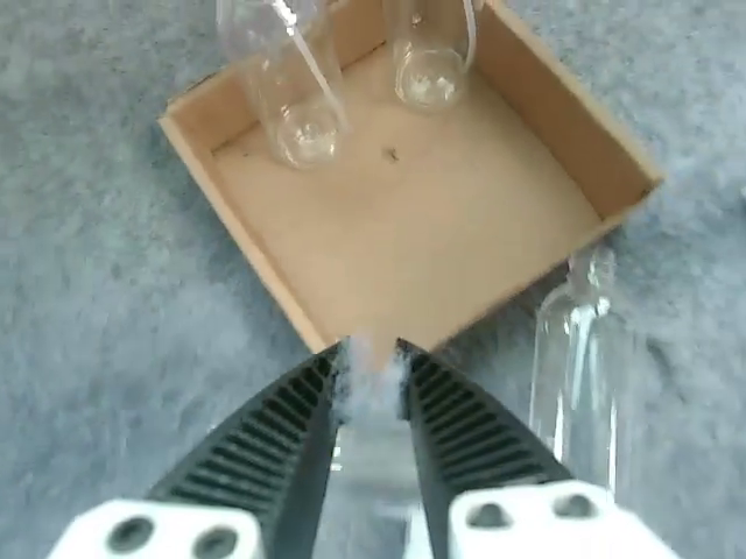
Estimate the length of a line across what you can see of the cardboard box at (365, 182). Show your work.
Physical size ≈ 15.3 cm
Opposite edges: (249, 260), (553, 58)
Size in pixels = √((553 − 249)² + (260 − 58)²) = 365 px
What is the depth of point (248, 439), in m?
0.096
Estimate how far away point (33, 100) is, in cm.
28.8
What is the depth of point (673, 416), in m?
0.223
